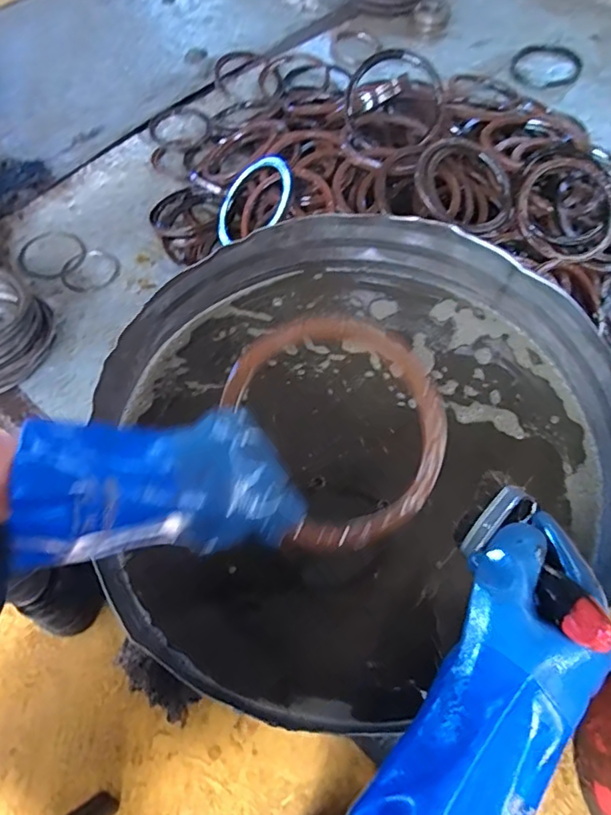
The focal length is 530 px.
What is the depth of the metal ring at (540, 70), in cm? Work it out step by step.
Edge pixels: (509, 66), (582, 66)
Actual size ~ 20.1 cm
Size in pixels = 582 - 509 = 73 px
Distance = focal length * actual size / size in pixels = 530 * 20.1 / 73 = 145.9 cm
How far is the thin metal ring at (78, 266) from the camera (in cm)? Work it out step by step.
Edge pixels: (59, 271), (120, 271)
Actual size ~ 12.4 cm
Size in pixels = 120 - 59 = 61 px
Distance = focal length * actual size / size in pixels = 530 * 12.4 / 61 = 107.7 cm
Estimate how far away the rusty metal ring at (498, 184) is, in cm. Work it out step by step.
Edge pixels: (414, 185), (510, 185)
Actual size ~ 17.4 cm
Size in pixels = 510 - 414 = 96 px
Distance = focal length * actual size / size in pixels = 530 * 17.4 / 96 = 96.1 cm
